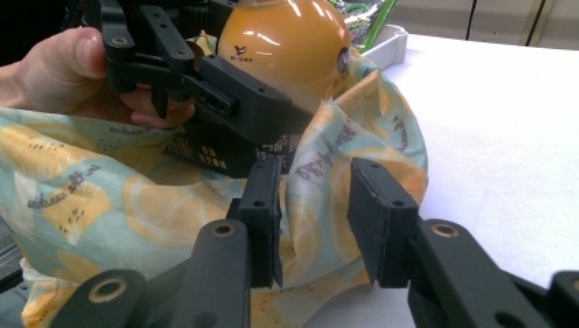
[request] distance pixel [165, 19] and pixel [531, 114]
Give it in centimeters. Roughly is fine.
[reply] 31 centimeters
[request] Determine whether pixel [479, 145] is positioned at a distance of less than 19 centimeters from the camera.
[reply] no
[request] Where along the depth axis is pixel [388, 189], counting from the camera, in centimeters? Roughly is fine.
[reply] 8 centimeters
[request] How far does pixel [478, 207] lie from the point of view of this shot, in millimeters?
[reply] 199 millimeters
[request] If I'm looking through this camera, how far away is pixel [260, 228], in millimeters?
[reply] 74 millimeters
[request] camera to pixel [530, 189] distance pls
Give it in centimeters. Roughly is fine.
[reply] 20 centimeters
